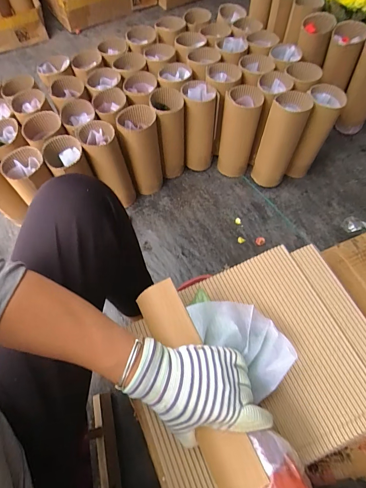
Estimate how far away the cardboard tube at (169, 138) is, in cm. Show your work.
Opposite edges: (164, 87), (181, 174)
Physical span ≈ 25.6 cm
Apparent span = √((181 − 164)² + (174 − 87)²) = 89 px
Focal length ≈ 300 px
Depth = focal length × physical span / apparent span = 300 × 25.6 / 89 = 86.3 cm
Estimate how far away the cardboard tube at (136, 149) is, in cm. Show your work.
Opposite edges: (133, 105), (145, 195)
Physical span ≈ 25.2 cm
Apparent span = √((145 − 133)² + (195 − 105)²) = 91 px
Depth = focal length × physical span / apparent span = 300 × 25.2 / 91 = 83.1 cm
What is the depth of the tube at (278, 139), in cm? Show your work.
Opposite edges: (298, 91), (261, 186)
Physical span ≈ 27.9 cm
Apparent span = √((298 − 261)² + (186 − 91)²) = 102 px
Depth = focal length × physical span / apparent span = 300 × 27.9 / 102 = 82.1 cm
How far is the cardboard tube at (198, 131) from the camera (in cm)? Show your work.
Opposite edges: (199, 80), (203, 171)
Physical span ≈ 26.7 cm
Apparent span = √((203 − 199)² + (171 − 80)²) = 91 px
Depth = focal length × physical span / apparent span = 300 × 26.7 / 91 = 88.0 cm
